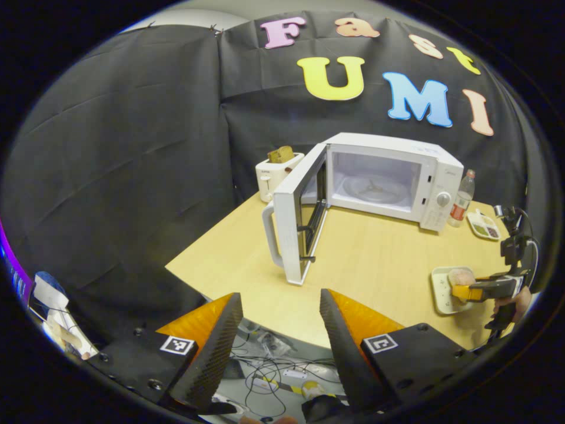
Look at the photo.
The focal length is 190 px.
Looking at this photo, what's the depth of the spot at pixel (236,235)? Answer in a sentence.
The spot at pixel (236,235) has a depth from the camera of 24.6 inches.
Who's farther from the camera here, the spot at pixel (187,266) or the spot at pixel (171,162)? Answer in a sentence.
For the spot at pixel (187,266) versus the spot at pixel (171,162), the deeper object is the spot at pixel (171,162).
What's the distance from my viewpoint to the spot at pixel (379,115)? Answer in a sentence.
The image puts the spot at pixel (379,115) at a depth of 29.5 inches.
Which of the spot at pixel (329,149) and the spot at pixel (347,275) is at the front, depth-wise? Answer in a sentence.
Looking at the spot at pixel (329,149) and the spot at pixel (347,275), what sits nearer the lens is the spot at pixel (347,275).
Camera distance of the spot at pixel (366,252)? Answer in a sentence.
The estimated depth of the spot at pixel (366,252) from the camera is 18.9 inches.
